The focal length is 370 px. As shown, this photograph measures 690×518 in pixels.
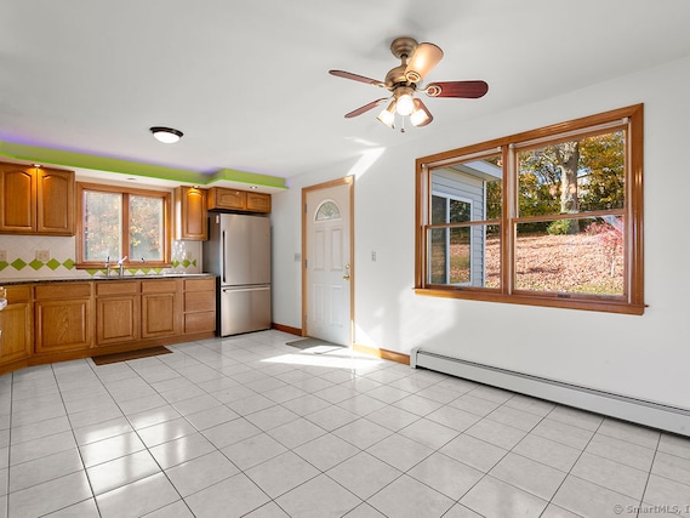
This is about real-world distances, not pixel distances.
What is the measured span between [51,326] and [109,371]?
3.01 ft

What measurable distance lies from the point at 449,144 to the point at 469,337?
1876mm

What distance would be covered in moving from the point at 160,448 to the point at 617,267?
338cm

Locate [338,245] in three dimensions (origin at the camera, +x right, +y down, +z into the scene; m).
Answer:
(-0.08, -0.17, 4.83)

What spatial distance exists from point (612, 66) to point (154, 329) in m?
5.35

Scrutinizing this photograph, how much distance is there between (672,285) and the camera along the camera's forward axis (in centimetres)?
237

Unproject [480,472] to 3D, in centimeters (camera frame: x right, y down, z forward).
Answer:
(75, 117, 200)

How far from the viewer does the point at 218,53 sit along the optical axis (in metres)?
2.30

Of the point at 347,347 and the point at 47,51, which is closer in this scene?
the point at 47,51

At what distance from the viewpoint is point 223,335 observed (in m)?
5.35

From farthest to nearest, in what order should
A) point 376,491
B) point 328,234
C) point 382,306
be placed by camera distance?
point 328,234
point 382,306
point 376,491

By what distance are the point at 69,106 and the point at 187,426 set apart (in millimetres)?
2714

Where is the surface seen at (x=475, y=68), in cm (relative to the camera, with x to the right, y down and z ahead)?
(88, -127, 244)

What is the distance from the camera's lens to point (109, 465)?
83.3 inches

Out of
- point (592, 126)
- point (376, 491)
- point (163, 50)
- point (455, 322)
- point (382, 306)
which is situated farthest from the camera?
point (382, 306)

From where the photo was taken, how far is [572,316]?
2782mm

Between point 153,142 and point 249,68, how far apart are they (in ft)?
6.79

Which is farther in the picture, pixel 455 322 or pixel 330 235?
pixel 330 235

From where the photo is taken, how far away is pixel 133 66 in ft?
8.02

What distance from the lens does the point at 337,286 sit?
4859 mm

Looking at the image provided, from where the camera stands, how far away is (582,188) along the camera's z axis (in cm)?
285

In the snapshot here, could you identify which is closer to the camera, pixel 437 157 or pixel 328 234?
pixel 437 157

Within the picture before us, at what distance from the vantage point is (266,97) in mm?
2911
